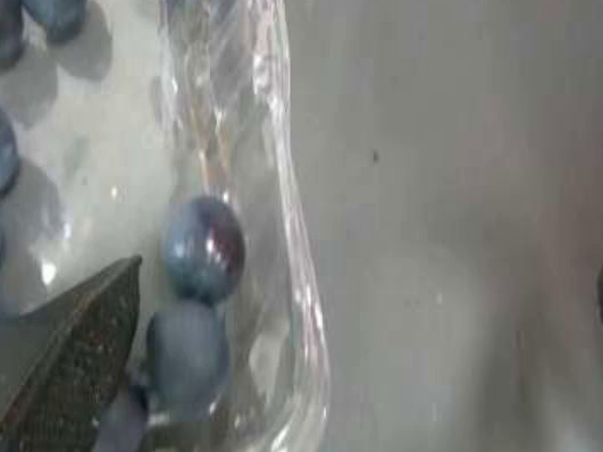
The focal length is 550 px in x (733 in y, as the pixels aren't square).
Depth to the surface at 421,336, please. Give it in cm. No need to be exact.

Depth: 14 centimeters.

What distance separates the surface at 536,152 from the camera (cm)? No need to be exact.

Estimated at 17 centimeters.

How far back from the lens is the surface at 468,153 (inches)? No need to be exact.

It's about 7 inches away.

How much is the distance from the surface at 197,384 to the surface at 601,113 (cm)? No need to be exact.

I get 14 centimeters.

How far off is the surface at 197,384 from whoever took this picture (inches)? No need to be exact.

The surface at 197,384 sits about 5 inches away.

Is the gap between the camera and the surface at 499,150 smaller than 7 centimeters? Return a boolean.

false

